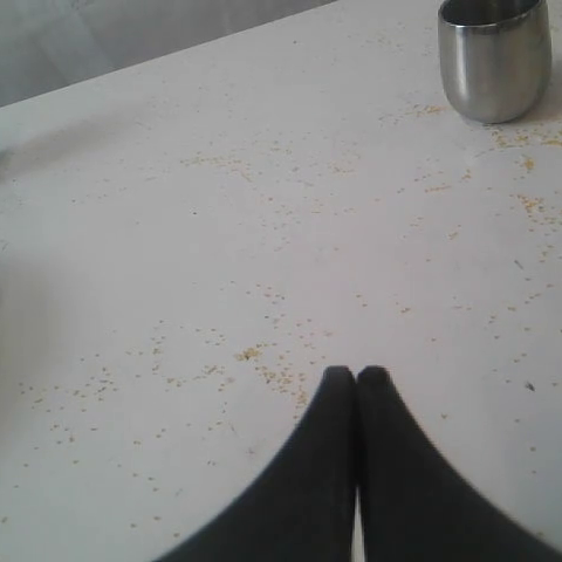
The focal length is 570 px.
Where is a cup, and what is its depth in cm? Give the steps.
Location: (495, 41)
Endpoints: (440, 62), (550, 62)
Size in pixels = 550 − 440 = 110 px
Real size ≈ 7.1 cm
Depth = focal length × real size / size in pixels = 570 × 7.1 / 110 = 36.8 cm
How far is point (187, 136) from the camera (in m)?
0.517
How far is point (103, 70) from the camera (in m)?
0.766
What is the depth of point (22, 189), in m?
0.521
